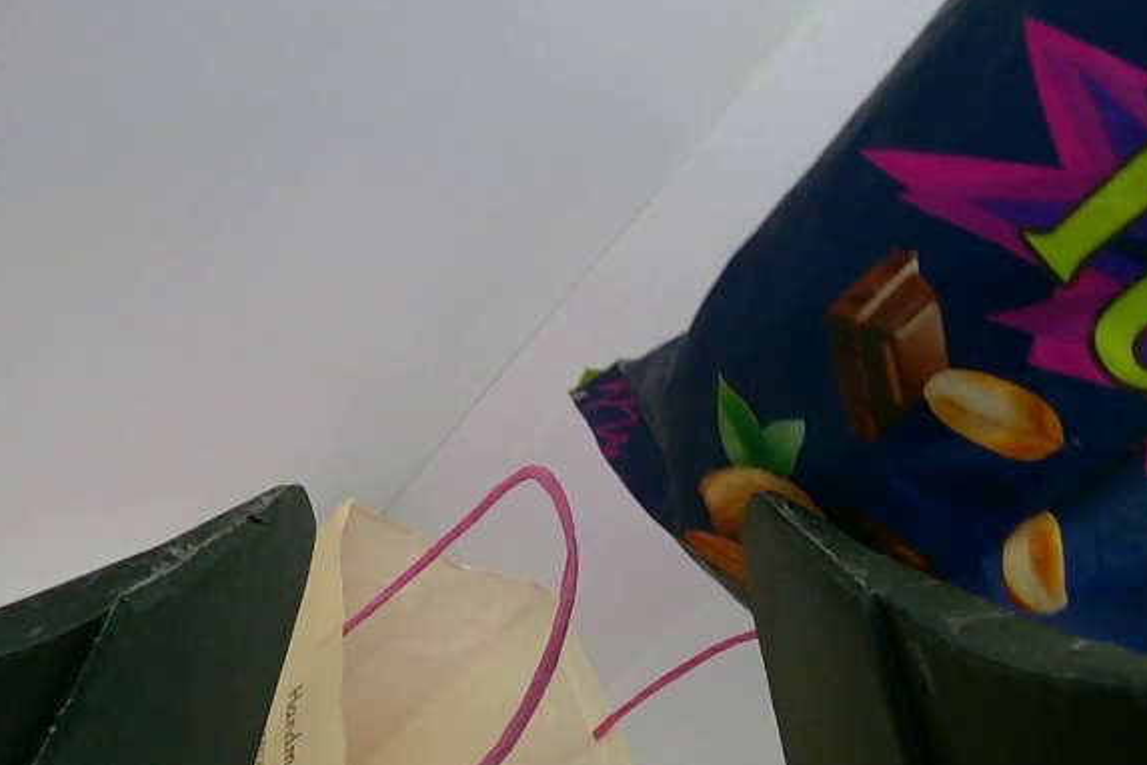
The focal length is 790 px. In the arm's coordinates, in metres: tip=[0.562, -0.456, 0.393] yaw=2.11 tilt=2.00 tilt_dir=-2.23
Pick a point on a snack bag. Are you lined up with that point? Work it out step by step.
Snack bag: pixel (965, 293)
Where the gripper would land if lowered straight down: (523, 506)
Gap right in the picture ≈ 0.022 m
Gap up in the picture ≈ -0.028 m, after correcting for the viewing angle (in raw pixels, the point is above the landing spot)
Picture right, in the arm's axes = (cos(yaw), sin(yaw)) = (cos(2.11), sin(2.11)) = (-0.513, 0.858)
Picture up, in the arm's axes = (-sin(yaw), cos(yaw)) = (-0.858, -0.513)
Move = gap right * picture right + gap up * picture up = 0.022 * (-0.513, 0.858) + (-0.028) * (-0.858, -0.513) = (0.013, 0.033) m
New position = tip + move = (0.562, -0.456) + (0.013, 0.033) = (0.575, -0.423) m
Distance to move = sqrt(0.013^2 + 0.033^2) = 0.035 m
Lined up (within 0.02 m)? 0.035 >= 0.02, so no
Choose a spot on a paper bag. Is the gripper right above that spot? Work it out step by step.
Paper bag: pixel (467, 709)
Where the gripper would land if lowered straight down: (523, 506)
Gap right in the picture ≈ 0.074 m, after correcting for the viewing angle (in raw pixels, the point is left of the landing spot)
Gap up in the picture ≈ 0.141 m, after correcting for the viewing angle (in raw pixels, the point is below the landing spot)
Picture right, in the arm's axes = (cos(yaw), sin(yaw)) = (cos(2.11), sin(2.11)) = (-0.513, 0.858)
Picture up, in the arm's axes = (-sin(yaw), cos(yaw)) = (-0.858, -0.513)
Move = gap right * picture right + gap up * picture up = 0.074 * (-0.513, 0.858) + 0.141 * (-0.858, -0.513) = (-0.159, -0.009) m
New position = tip + move = (0.562, -0.456) + (-0.159, -0.009) = (0.403, -0.465) m
Distance to move = sqrt((-0.159)^2 + (-0.009)^2) = 0.159 m
Lined up (within 0.02 m)? 0.159 >= 0.02, so no
